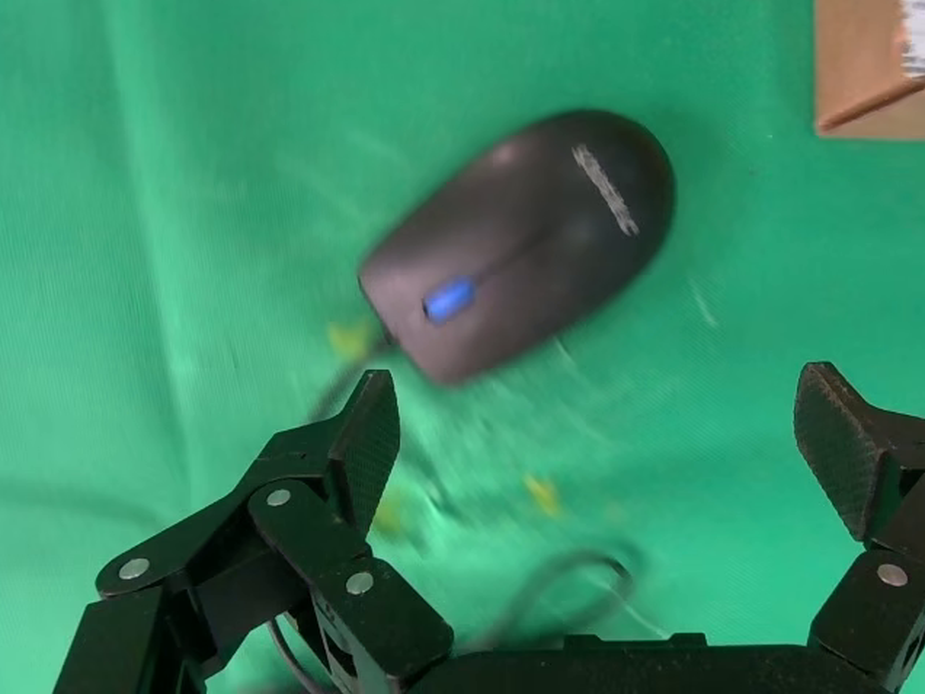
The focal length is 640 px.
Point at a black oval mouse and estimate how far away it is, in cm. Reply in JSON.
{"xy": [535, 234], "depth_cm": 20.4}
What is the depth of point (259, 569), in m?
0.094
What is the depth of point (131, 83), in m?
0.194
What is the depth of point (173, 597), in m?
0.085
